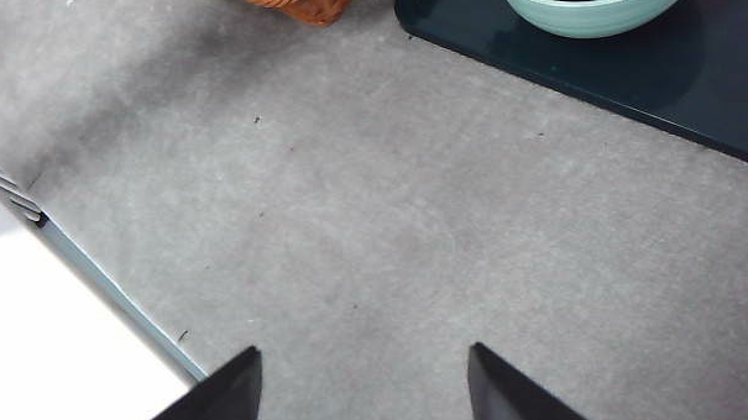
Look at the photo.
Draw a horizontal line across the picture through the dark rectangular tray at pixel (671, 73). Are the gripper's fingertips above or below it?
below
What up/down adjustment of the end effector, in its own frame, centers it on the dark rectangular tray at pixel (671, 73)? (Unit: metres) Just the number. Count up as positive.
0.04
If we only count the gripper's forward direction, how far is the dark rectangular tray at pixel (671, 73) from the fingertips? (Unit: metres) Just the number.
0.20
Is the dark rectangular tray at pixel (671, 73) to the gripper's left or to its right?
right
